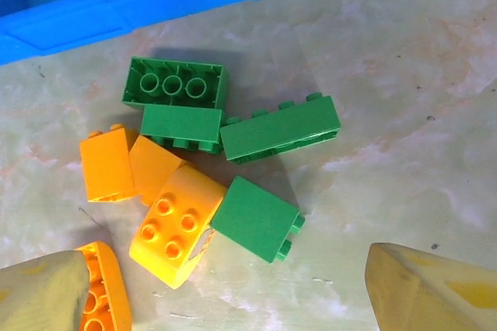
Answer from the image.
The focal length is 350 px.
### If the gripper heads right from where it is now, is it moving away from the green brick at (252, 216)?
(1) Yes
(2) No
(2) No

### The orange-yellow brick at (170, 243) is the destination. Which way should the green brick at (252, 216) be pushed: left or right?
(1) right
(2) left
(2) left

